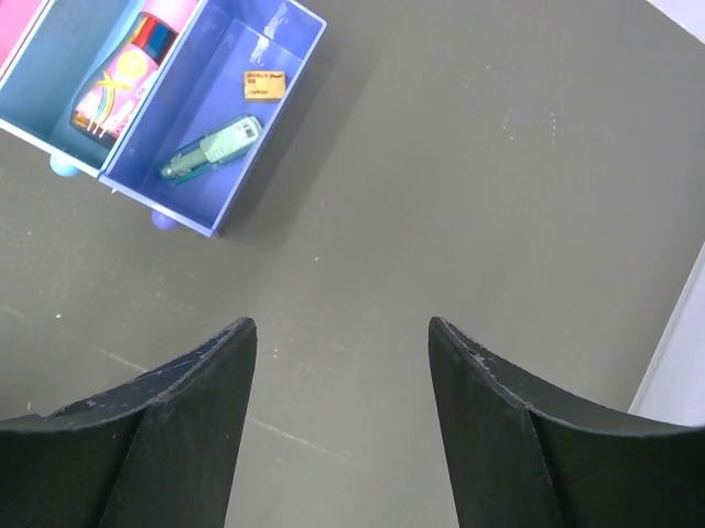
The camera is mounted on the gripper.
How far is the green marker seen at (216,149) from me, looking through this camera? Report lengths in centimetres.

Roughly 33.3 centimetres.

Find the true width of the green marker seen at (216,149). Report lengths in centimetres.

I'd put it at 2.5 centimetres.

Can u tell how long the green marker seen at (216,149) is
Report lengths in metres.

Around 0.084 metres long.

